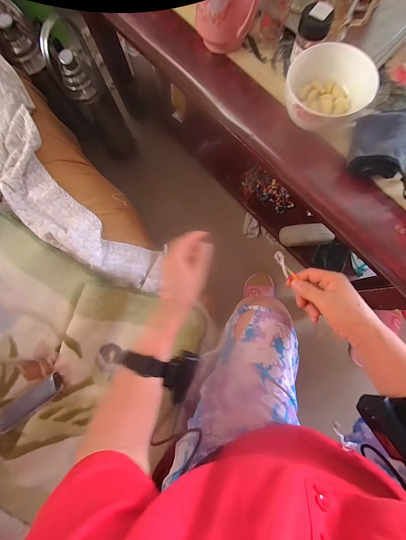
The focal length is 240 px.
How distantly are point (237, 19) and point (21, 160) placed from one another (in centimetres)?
46.5

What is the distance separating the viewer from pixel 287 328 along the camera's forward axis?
15.62 inches

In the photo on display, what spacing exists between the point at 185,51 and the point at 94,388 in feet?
2.226

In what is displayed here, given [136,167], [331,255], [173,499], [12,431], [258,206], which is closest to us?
[173,499]

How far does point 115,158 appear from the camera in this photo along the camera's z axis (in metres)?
0.969

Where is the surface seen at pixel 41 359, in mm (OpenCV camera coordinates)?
(-320, 177, 476)

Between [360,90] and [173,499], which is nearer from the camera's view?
[173,499]

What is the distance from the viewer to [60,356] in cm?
45.3

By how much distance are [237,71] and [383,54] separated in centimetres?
26.7

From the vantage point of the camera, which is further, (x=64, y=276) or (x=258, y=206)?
(x=258, y=206)

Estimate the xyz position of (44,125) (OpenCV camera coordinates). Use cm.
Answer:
(-34.4, -31.5, 52.5)

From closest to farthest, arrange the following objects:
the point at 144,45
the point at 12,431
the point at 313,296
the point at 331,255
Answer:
the point at 313,296
the point at 12,431
the point at 144,45
the point at 331,255

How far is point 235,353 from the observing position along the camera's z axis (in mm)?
396

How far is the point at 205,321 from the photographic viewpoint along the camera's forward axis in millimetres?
483

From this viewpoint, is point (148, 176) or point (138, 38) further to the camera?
point (148, 176)

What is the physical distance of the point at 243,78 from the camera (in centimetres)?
47.7

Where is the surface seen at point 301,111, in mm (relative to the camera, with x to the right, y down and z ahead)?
(151, -244, 370)

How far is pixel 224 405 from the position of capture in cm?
38.6

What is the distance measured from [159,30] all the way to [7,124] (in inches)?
14.40

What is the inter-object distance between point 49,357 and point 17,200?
1.040ft

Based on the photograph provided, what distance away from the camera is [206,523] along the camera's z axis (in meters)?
0.201

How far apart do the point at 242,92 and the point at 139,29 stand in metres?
0.255

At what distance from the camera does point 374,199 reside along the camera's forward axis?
1.301 feet
